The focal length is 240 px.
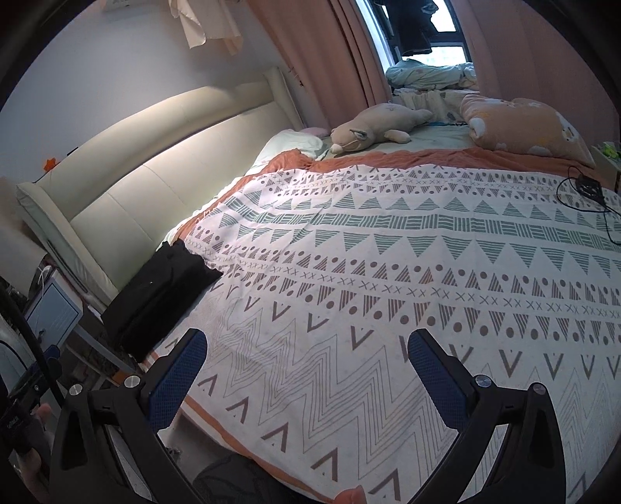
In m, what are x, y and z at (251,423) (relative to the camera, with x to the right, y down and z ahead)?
(-0.086, 0.249, 0.304)

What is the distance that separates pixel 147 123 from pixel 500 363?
52.97 inches

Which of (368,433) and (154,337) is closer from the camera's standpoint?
(368,433)

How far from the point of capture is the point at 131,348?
488 mm

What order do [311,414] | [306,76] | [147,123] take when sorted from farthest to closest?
[306,76] → [147,123] → [311,414]

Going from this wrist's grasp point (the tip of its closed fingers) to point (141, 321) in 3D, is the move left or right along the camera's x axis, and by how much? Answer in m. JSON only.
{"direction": "left", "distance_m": 0.436}

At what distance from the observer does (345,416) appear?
28.1 centimetres

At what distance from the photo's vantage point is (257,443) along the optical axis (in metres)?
0.27

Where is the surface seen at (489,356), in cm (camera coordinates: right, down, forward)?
(25.5, 13.5, 24.9)

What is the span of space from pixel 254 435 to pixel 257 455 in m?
0.04

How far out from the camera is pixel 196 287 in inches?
25.22

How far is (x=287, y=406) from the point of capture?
0.32 meters

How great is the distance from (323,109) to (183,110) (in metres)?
0.84

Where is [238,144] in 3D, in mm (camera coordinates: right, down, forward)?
(-364, -615, 1147)

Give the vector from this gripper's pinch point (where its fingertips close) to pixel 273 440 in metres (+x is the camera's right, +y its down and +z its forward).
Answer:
(-0.050, 0.219, 0.145)

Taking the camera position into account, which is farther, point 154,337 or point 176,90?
point 176,90

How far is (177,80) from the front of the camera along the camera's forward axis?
859mm

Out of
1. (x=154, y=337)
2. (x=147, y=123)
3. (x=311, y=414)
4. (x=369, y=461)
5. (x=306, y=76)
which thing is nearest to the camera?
(x=369, y=461)

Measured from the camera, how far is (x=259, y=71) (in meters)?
1.23

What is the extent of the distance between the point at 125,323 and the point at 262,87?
58.93 inches

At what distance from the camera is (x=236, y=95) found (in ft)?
3.66

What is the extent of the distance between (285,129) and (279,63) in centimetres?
50.6

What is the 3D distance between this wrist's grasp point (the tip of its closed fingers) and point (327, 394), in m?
0.25

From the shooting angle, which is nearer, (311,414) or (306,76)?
(311,414)

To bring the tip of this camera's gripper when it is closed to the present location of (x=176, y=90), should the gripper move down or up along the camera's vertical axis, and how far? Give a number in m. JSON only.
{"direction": "up", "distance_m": 0.903}

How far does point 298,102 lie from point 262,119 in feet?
1.00

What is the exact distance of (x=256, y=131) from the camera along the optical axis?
4.037ft
